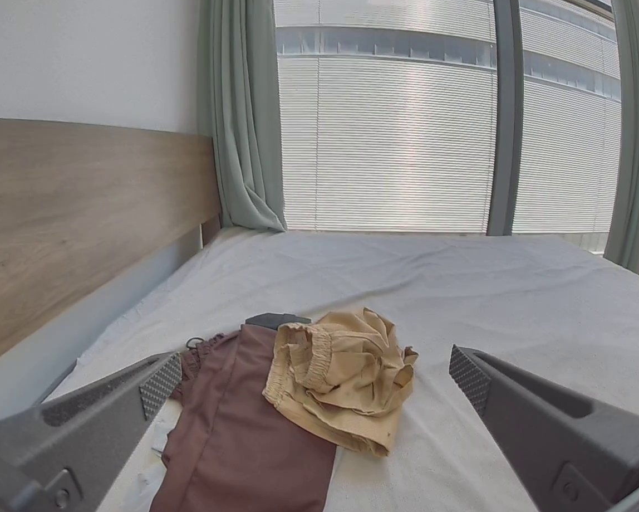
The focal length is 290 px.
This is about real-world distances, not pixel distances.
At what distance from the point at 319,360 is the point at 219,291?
1.624 feet

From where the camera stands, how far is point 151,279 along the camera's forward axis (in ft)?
2.863

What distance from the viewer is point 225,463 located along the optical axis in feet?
1.059

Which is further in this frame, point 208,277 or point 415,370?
point 208,277

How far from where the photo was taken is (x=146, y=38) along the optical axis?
696 mm

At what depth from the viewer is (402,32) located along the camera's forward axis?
4.097 ft

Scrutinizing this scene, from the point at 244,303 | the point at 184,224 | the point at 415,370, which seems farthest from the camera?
the point at 184,224

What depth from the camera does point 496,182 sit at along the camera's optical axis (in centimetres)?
151.8

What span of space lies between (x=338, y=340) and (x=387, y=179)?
1.231 metres

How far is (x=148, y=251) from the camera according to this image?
80.9 centimetres

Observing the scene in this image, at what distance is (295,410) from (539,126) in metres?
1.878

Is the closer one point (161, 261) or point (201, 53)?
point (161, 261)

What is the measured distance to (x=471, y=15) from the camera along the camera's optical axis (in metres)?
1.208

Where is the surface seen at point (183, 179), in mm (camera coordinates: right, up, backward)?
(-534, 291, -1034)

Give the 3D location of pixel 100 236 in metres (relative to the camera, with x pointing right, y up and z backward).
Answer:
(-0.531, 0.031, -0.593)

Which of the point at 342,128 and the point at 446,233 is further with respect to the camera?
the point at 446,233

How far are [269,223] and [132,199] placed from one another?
29.15 inches

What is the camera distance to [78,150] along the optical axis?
1.618 ft

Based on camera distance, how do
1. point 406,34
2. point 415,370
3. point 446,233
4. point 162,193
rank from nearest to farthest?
point 415,370
point 162,193
point 406,34
point 446,233

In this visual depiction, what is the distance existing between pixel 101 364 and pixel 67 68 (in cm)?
65.1

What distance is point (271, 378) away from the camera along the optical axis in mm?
449

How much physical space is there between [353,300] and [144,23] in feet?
3.688

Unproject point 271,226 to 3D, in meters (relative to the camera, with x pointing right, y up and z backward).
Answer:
(-0.237, 0.144, -1.413)
